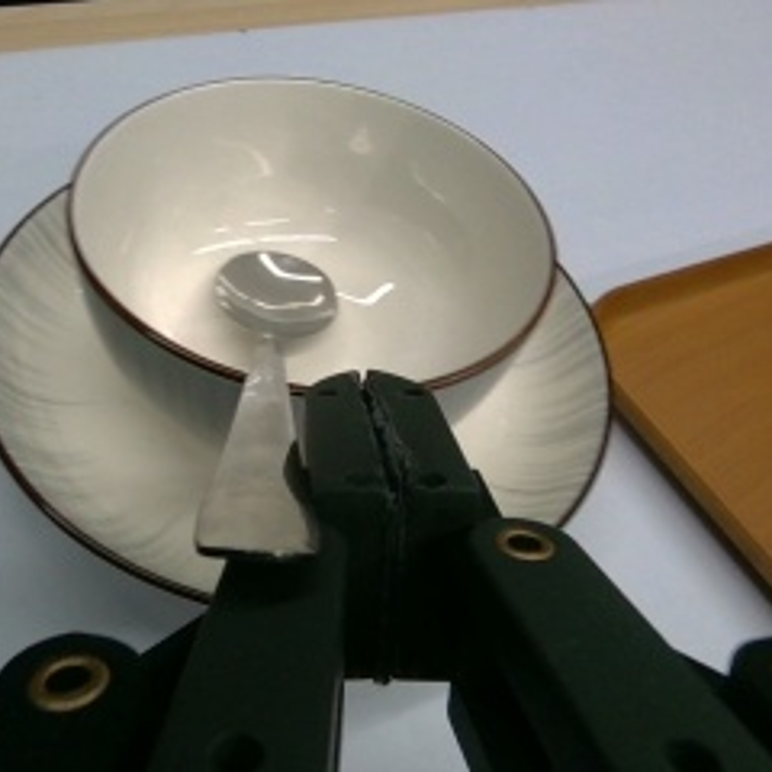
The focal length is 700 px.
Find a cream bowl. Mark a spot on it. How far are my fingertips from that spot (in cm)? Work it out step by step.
Where the fingertips would meet: pixel (362, 432), depth ≈ 11.4 cm
Cream bowl: pixel (310, 168), depth ≈ 20.9 cm
Ahead = object depth - fingertip depth = 20.9 - 11.4 = 9.5 cm
Right of the fingertips ≈ -0.7 cm
Down from the fingertips ≈ -7.2 cm
Total distance = sqrt(ahead^2 + right^2 + down^2) = sqrt(9.5^2 + (-0.7)^2 + (-7.2)^2) = 11.9 cm
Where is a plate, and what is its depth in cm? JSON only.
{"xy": [104, 416], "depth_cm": 19.6}
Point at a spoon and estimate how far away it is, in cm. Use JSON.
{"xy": [275, 294], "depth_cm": 20.1}
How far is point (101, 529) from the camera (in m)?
0.164
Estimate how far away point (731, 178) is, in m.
0.348
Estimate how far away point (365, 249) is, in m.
0.214
